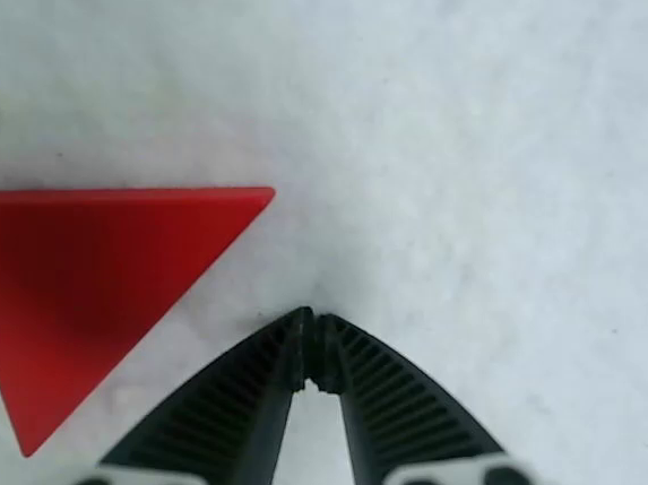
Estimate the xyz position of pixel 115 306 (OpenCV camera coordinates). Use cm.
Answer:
(-4.6, 1.4, 11.3)

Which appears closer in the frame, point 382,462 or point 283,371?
point 382,462

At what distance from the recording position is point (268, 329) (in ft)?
0.361

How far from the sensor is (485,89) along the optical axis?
0.309 feet

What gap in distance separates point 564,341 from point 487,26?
69mm

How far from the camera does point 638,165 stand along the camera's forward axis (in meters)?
0.097

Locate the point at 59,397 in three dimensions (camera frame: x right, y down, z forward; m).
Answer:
(-0.063, 0.037, 0.124)

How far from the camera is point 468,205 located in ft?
0.337

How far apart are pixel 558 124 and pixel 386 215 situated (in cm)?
3.6

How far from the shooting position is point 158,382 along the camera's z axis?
12.6cm

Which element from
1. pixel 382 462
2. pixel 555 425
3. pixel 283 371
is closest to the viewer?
pixel 382 462

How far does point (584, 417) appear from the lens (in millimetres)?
121

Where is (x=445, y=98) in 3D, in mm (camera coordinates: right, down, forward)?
(23, -27, 95)

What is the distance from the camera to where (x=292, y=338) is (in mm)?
105

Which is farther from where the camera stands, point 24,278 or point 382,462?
point 24,278

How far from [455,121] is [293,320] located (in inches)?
2.08

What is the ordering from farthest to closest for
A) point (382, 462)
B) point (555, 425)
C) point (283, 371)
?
point (555, 425) > point (283, 371) > point (382, 462)

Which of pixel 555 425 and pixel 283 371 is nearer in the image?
pixel 283 371

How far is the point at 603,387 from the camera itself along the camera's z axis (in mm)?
117

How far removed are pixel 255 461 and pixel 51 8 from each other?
88 mm

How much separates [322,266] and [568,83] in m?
0.059

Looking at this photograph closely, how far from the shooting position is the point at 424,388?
0.305ft

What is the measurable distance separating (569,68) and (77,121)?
0.306 ft
